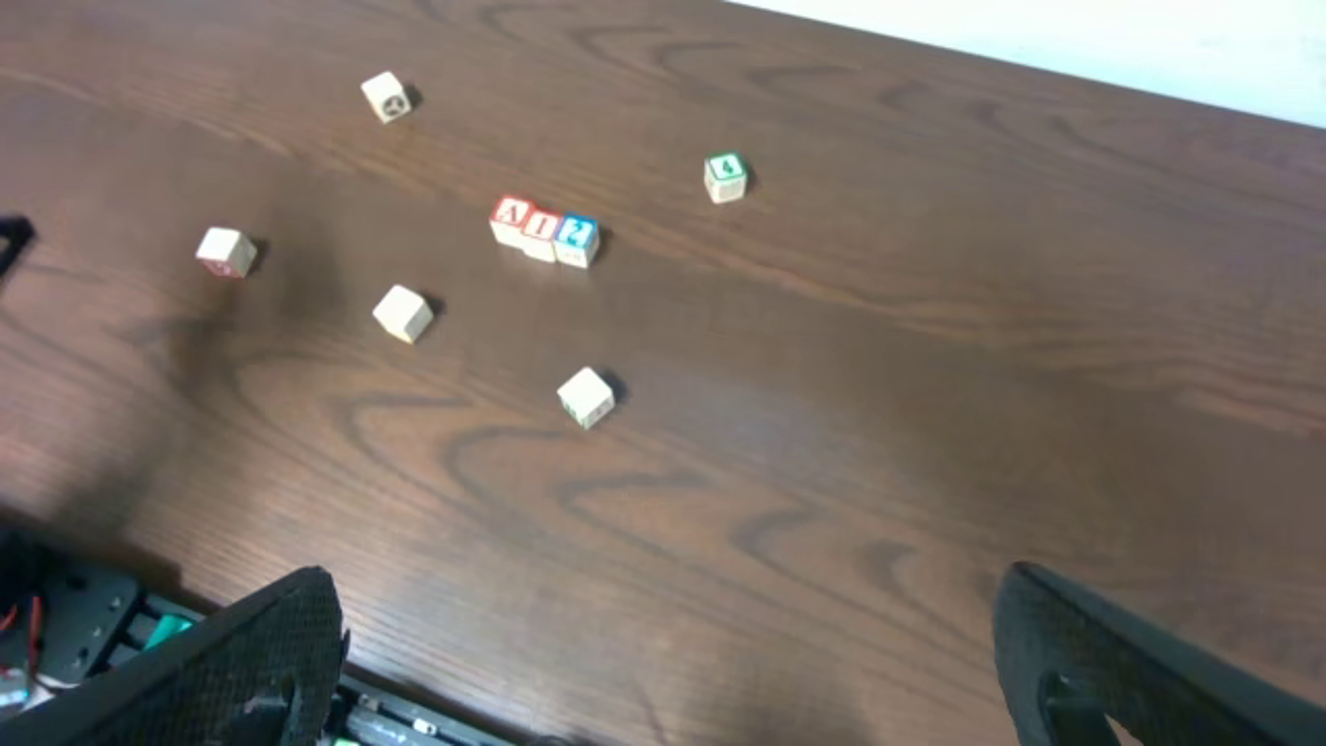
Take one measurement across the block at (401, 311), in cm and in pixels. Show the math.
True span ≈ 4.1 cm
Edges: (384, 297), (424, 330)
Apparent span = √((424 - 384)² + (330 - 297)²) = 52 px
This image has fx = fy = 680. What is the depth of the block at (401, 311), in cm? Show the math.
Depth = focal length · true span / apparent span = 680 · 4.1 / 52 = 53.6 cm
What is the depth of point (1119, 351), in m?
0.55
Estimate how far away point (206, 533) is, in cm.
50.2
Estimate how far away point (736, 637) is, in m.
0.46
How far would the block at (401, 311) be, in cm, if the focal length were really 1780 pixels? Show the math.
Depth = focal length · true span / apparent span = 1780 · 4.1 / 52 = 140.3 cm
